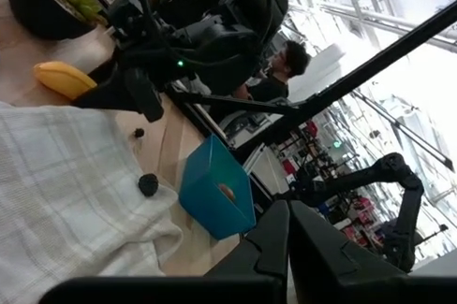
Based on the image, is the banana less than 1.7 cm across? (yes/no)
no
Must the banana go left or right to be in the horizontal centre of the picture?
right
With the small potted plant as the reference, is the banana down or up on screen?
down
